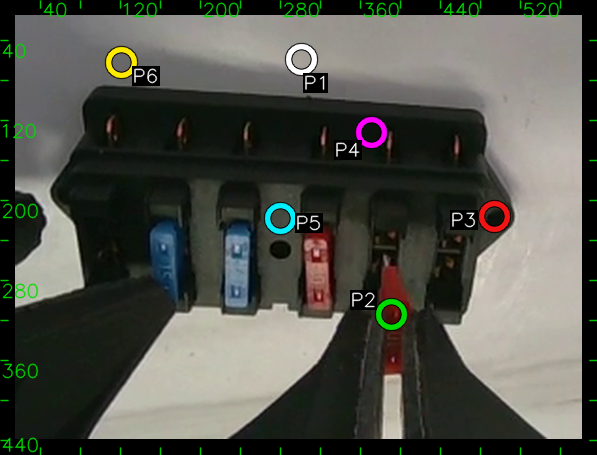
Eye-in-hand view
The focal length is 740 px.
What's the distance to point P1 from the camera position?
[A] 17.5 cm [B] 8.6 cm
A
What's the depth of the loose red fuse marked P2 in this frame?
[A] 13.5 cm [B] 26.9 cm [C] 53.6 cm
A
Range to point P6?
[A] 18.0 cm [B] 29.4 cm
A
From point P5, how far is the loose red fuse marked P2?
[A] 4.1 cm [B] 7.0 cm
A
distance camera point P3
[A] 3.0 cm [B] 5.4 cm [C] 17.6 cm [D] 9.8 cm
C
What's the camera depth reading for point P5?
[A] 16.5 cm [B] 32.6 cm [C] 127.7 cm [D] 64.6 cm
A
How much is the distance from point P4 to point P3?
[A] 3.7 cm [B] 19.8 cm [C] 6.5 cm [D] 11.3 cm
A
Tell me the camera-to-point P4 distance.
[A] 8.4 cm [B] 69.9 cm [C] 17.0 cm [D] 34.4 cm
C
